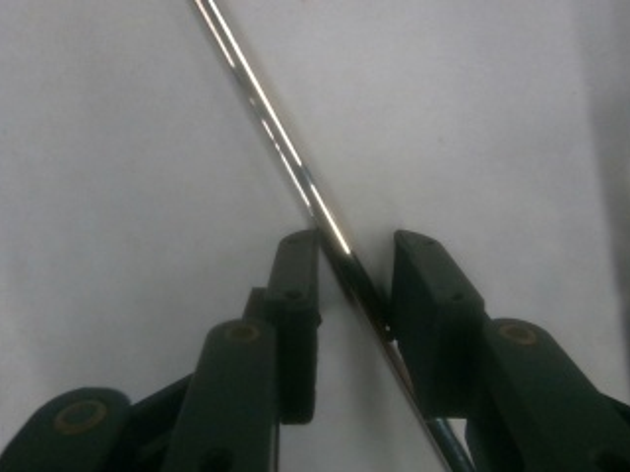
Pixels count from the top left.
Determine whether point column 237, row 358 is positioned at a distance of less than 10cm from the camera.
yes
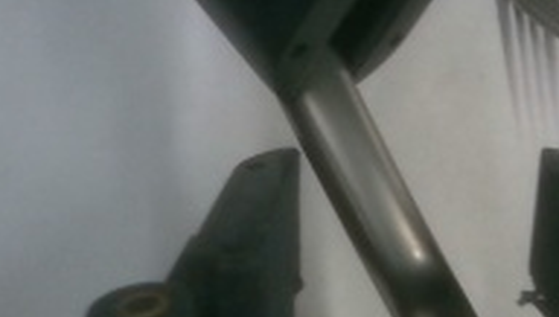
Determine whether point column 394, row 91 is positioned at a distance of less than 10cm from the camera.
no
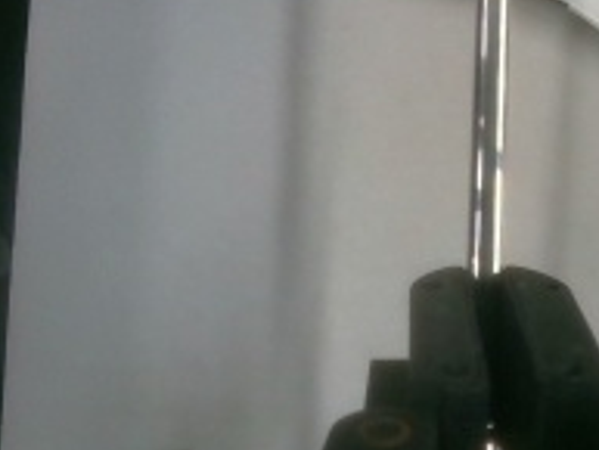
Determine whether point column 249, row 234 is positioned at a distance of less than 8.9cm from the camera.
no
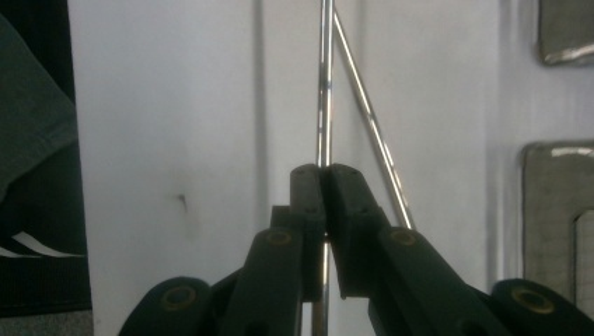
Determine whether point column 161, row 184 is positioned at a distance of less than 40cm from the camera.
yes
